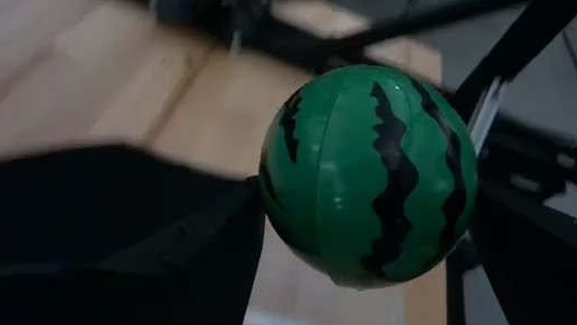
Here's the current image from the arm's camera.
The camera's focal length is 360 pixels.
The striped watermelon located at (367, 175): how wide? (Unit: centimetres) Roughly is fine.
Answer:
6 cm
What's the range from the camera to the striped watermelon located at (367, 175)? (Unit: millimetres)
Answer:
81 mm
